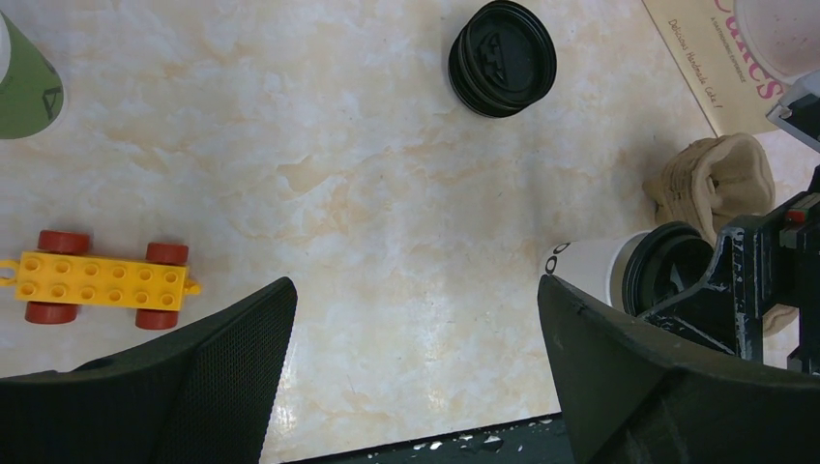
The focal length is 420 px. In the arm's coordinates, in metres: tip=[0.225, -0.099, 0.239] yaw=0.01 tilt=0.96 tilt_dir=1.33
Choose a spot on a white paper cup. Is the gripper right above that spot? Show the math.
White paper cup: at (633, 270)
Going straight down, the gripper lands at: (327, 265)
Gap right in the image ≈ 0.203 m
Gap up in the image ≈ 0.000 m
Image right, in the arm's axes = (cos(yaw), sin(yaw)) = (cos(0.01), sin(0.01)) = (1.000, 0.010)
Image up, in the arm's axes = (-sin(yaw), cos(yaw)) = (-0.010, 1.000)
Move = gap right × image right + gap up × image up = 0.203 × (1.000, 0.010) + 0.000 × (-0.010, 1.000) = (0.203, 0.002) m
Target = tip + move = (0.225, -0.099) + (0.203, 0.002) = (0.428, -0.097) m
Distance to move = √(0.203² + 0.002²) = 0.203 m
Lined up (within 0.02 m)? 0.203 ≥ 0.02, so no
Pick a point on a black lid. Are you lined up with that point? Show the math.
Black lid: at (502, 53)
Going straight down, the gripper lands at: (327, 265)
Gap right in the image ≈ 0.143 m
Gap up in the image ≈ 0.189 m
Image right, in the arm's axes = (cos(yaw), sin(yaw)) = (cos(0.01), sin(0.01)) = (1.000, 0.010)
Image up, in the arm's axes = (-sin(yaw), cos(yaw)) = (-0.010, 1.000)
Move = gap right × image right + gap up × image up = 0.143 × (1.000, 0.010) + 0.189 × (-0.010, 1.000) = (0.141, 0.190) m
Target = tip + move = (0.225, -0.099) + (0.141, 0.190) = (0.366, 0.091) m
Distance to move = √(0.141² + 0.190²) = 0.237 m
Lined up (within 0.02 m)? 0.237 ≥ 0.02, so no
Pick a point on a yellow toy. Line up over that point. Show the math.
Yellow toy: at (64, 279)
Going straight down, the gripper lands at: (327, 265)
Gap right in the image ≈ -0.177 m
Gap up in the image ≈ -0.007 m
Image right, in the arm's axes = (cos(yaw), sin(yaw)) = (cos(0.01), sin(0.01)) = (1.000, 0.010)
Image up, in the arm's axes = (-sin(yaw), cos(yaw)) = (-0.010, 1.000)
Move = gap right × image right + gap up × image up = -0.177 × (1.000, 0.010) + (-0.007) × (-0.010, 1.000) = (-0.177, -0.009) m
Target = tip + move = (0.225, -0.099) + (-0.177, -0.009) = (0.048, -0.108) m
Distance to move = √((-0.177)² + (-0.009)²) = 0.177 m
Lined up to begin with (within 0.02 m)? 0.177 ≥ 0.02, so no
